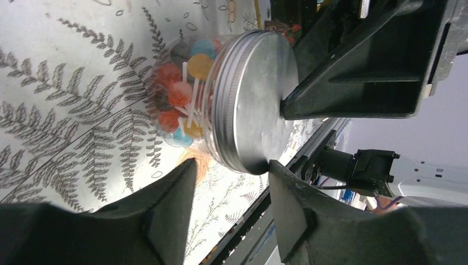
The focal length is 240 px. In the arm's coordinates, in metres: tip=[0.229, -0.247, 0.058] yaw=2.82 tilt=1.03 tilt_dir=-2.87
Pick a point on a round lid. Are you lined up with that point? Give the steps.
Round lid: pixel (257, 80)
Going straight down, the gripper lands at: (231, 164)
Offset right in the picture ≈ 0.003 m
Offset up in the picture ≈ 0.054 m
Picture right, in the arm's axes = (cos(yaw), sin(yaw)) = (cos(2.82), sin(2.82)) = (-0.949, 0.316)
Picture up, in the arm's axes = (-sin(yaw), cos(yaw)) = (-0.316, -0.949)
Move = offset right × picture right + offset up × picture up = 0.003 × (-0.949, 0.316) + 0.054 × (-0.316, -0.949) = (-0.020, -0.050) m
New position = tip + move = (0.229, -0.247) + (-0.020, -0.050) = (0.209, -0.297) m
Distance to move = √((-0.020)² + (-0.050)²) = 0.054 m
Lined up (within 0.02 m)? 0.054 ≥ 0.02, so no
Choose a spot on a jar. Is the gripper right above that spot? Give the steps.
Jar: pixel (226, 79)
Going straight down, the gripper lands at: (231, 164)
Offset right in the picture ≈ -0.013 m
Offset up in the picture ≈ 0.055 m
Picture right, in the arm's axes = (cos(yaw), sin(yaw)) = (cos(2.82), sin(2.82)) = (-0.949, 0.316)
Picture up, in the arm's axes = (-sin(yaw), cos(yaw)) = (-0.316, -0.949)
Move = offset right × picture right + offset up × picture up = -0.013 × (-0.949, 0.316) + 0.055 × (-0.316, -0.949) = (-0.005, -0.056) m
New position = tip + move = (0.229, -0.247) + (-0.005, -0.056) = (0.224, -0.303) m
Distance to move = √((-0.005)² + (-0.056)²) = 0.056 m
Lined up (within 0.02 m)? 0.056 ≥ 0.02, so no
